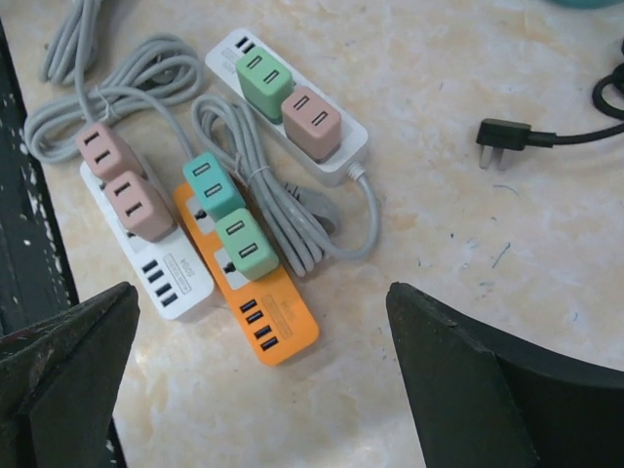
Measured sideways from the fingers, the position of the white socket strip at (227, 53) is 3.6 centimetres to the left.
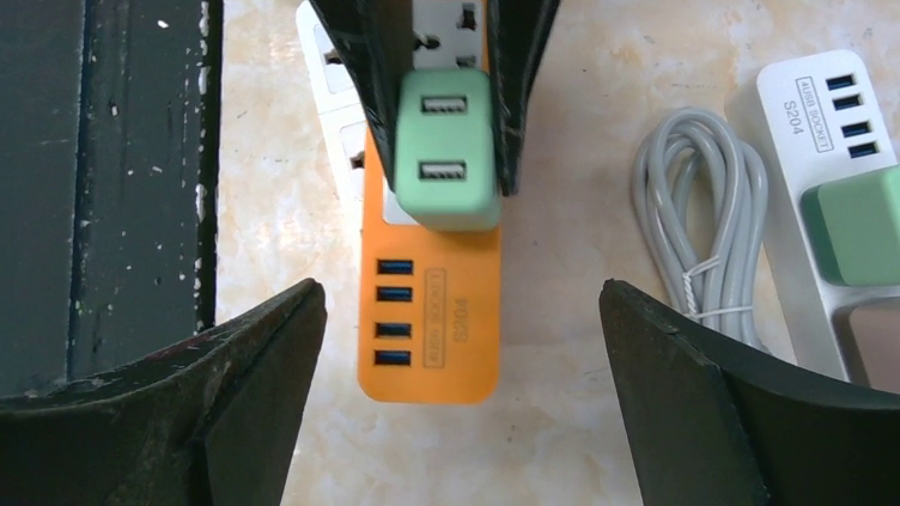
Measured sideways from the fingers, the position of the mint-green USB plug at (886, 215) is 14.1 centimetres to the right.
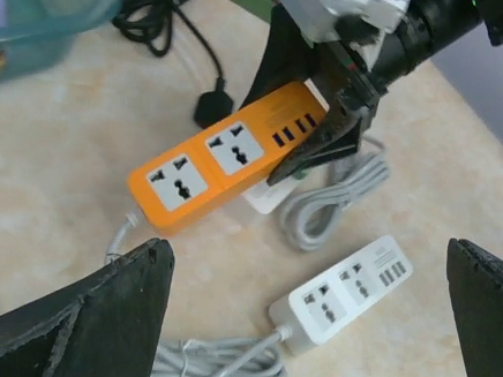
Measured sideways from the fingers, the position of the orange socket strip is 6.0 centimetres to the left.
